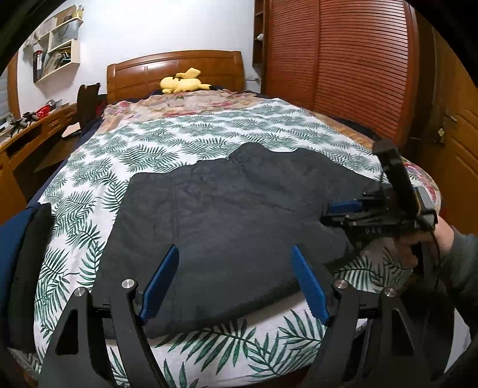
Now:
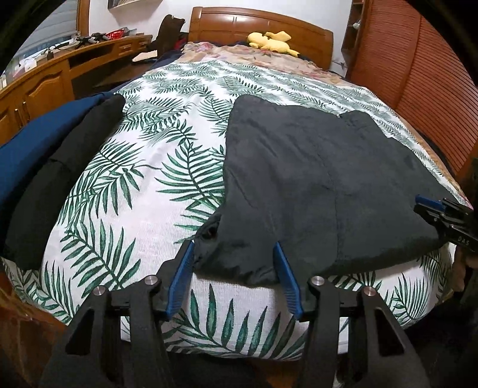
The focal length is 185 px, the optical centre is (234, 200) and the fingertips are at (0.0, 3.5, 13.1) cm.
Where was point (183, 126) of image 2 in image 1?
[90, 227]
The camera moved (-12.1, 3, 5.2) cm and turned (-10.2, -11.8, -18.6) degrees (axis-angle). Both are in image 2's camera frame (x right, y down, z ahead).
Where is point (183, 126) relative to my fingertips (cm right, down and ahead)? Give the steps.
Same point in image 1: (90, 227)
Lens distortion: too large to triangulate
Depth by eye ≈ 25.6 cm
Right of the camera ≈ -7.7 cm
Down from the camera ≈ -11.3 cm
Offset = (right, down, depth) − fingertips = (-7.7, -11.3, 25.6) − (0.0, 3.5, 13.1) = (-7.7, -14.8, 12.5) cm
Would the fingertips close on that exact spot? no
